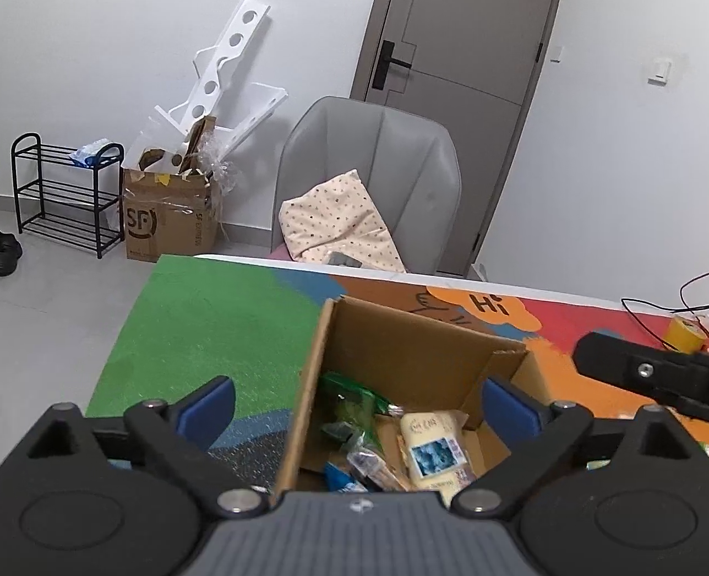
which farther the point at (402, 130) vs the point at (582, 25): The point at (582, 25).
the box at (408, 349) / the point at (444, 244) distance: 0.80 m.
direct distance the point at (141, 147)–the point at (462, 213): 1.63 m.
